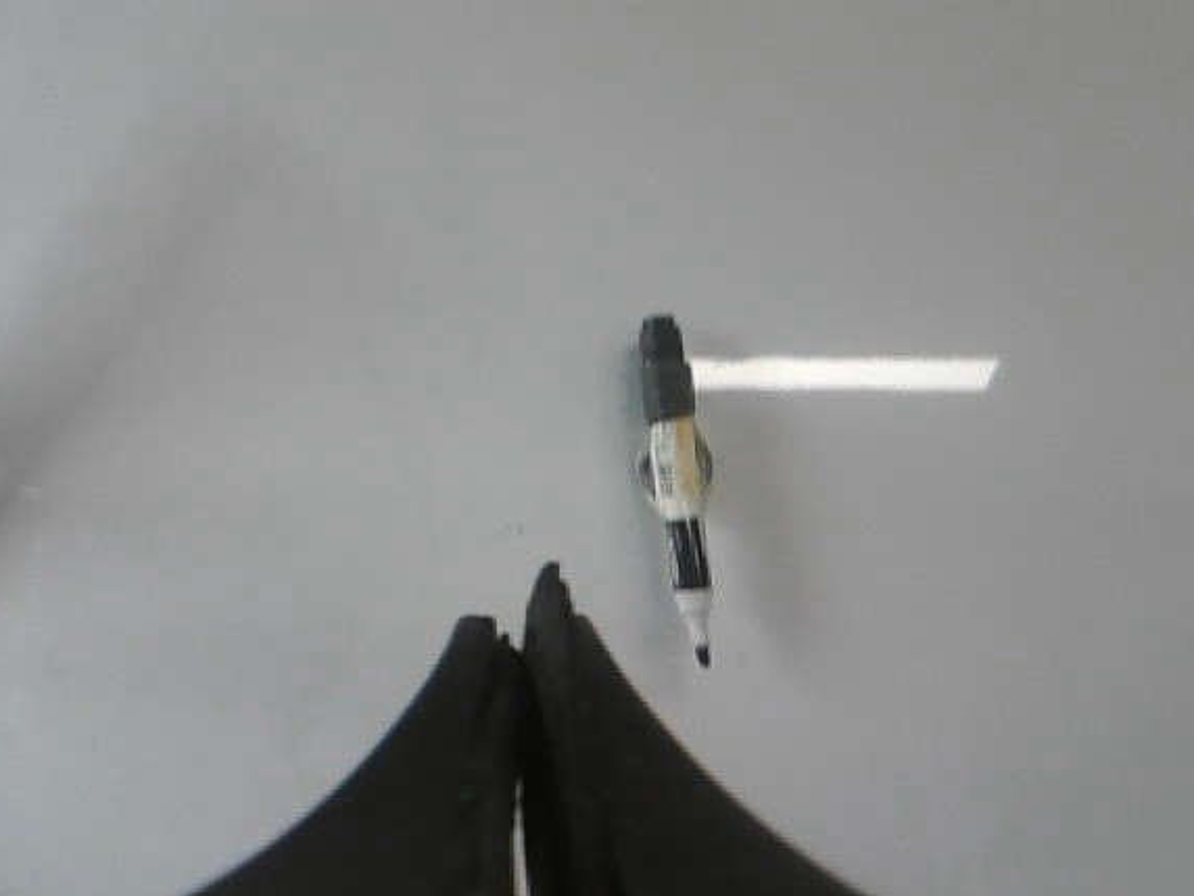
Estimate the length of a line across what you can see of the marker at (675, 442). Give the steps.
True size ≈ 13.5 cm
Edges: (661, 315), (700, 664)
Size in the image = sqrt((700 - 661)^2 + (664 - 315)^2) = 351 px
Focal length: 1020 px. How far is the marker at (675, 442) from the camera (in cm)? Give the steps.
Distance = focal length * true size / size in the image = 1020 * 13.5 / 351 = 39.2 cm
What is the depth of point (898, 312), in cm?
40.3
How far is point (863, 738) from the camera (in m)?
0.409
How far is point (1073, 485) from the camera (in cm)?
40.0
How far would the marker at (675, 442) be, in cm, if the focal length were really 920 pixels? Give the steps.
Distance = focal length * true size / size in the image = 920 * 13.5 / 351 = 35.4 cm
